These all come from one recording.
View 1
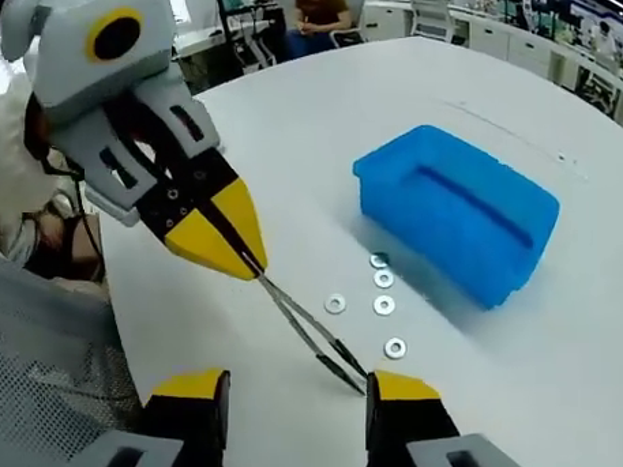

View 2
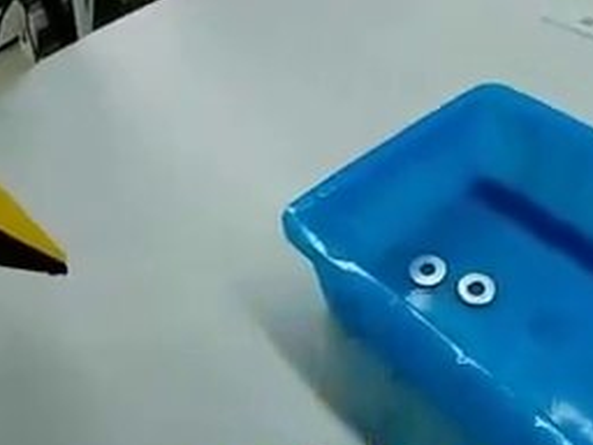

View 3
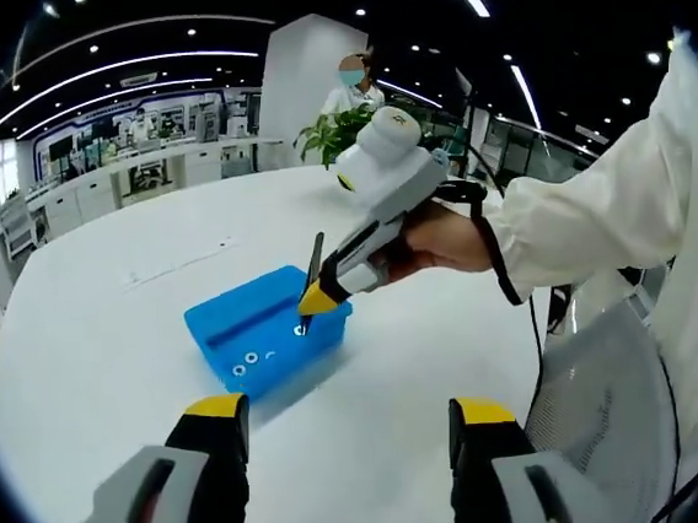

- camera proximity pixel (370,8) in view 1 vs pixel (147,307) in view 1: pixel (147,307) in view 1
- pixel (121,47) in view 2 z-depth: 19.2 inches
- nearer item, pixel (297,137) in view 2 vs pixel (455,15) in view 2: pixel (297,137) in view 2
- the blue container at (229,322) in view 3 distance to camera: 11.8 inches
